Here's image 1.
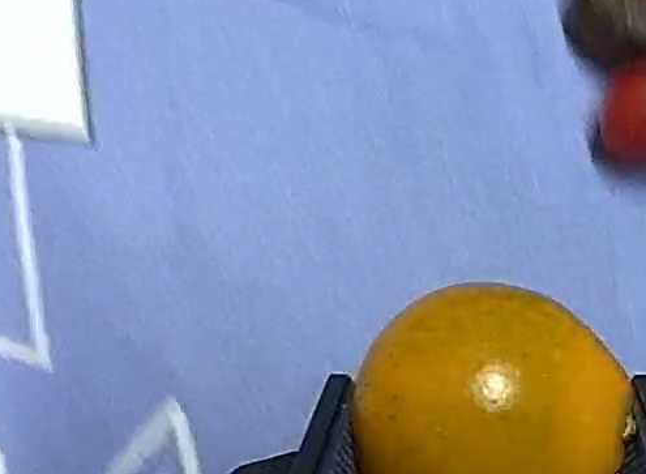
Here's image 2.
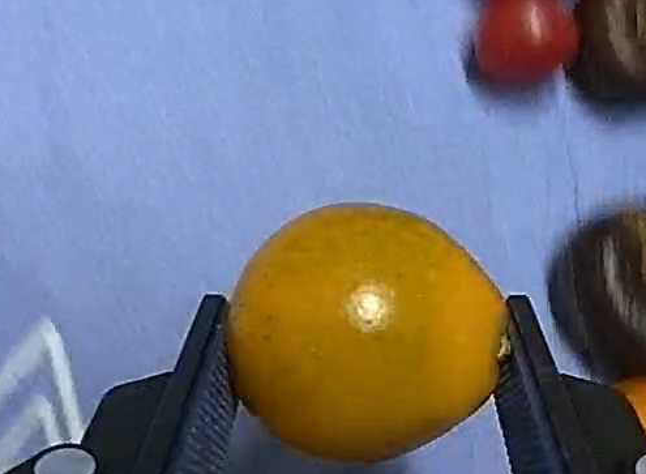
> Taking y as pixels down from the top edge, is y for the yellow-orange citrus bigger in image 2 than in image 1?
no
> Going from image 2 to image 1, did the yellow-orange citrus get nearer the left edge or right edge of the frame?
right edge
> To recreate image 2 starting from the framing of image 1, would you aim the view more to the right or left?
right
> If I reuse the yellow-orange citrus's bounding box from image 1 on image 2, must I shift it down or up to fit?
up
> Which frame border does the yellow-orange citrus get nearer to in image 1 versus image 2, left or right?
right
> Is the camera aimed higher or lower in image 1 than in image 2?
higher
